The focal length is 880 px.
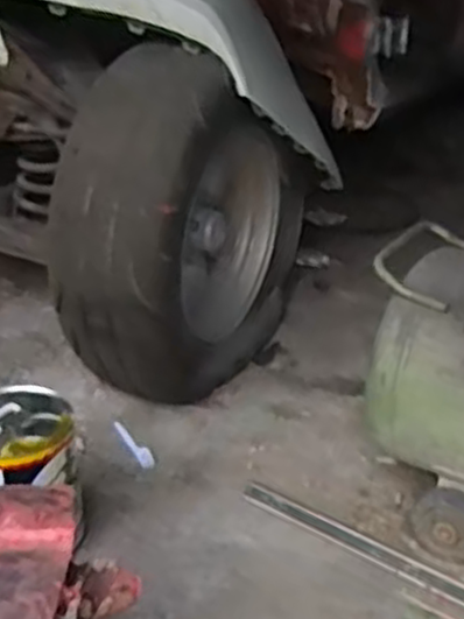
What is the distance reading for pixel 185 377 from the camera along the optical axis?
1499 millimetres

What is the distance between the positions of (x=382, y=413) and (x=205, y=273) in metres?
0.59

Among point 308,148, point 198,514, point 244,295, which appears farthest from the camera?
point 244,295

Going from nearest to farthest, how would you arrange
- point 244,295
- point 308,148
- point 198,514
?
point 198,514 < point 308,148 < point 244,295

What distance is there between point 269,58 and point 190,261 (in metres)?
0.38

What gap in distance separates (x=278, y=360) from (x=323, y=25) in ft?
2.47

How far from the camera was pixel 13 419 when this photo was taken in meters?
1.18

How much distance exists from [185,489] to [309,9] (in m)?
1.06

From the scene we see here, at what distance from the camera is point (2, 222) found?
1.78 meters

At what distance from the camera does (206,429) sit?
1.50m

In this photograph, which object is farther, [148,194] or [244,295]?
[244,295]

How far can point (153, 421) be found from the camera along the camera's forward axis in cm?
153.0

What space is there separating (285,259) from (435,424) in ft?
2.44

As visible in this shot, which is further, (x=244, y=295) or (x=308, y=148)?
(x=244, y=295)

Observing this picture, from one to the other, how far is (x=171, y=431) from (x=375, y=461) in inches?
13.86

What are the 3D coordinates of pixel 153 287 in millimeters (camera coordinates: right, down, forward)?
(-122, -33, 1382)

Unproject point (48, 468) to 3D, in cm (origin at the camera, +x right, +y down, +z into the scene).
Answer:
(-24.0, 20.9, 114.9)

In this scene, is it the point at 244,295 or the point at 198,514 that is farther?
the point at 244,295

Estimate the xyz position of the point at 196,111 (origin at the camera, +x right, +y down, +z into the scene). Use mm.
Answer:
(-53, -301, 1376)

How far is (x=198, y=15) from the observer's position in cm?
143.2

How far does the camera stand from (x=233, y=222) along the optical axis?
1.77 m

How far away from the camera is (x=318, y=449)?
1459 mm

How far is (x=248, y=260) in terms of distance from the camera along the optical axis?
5.858ft
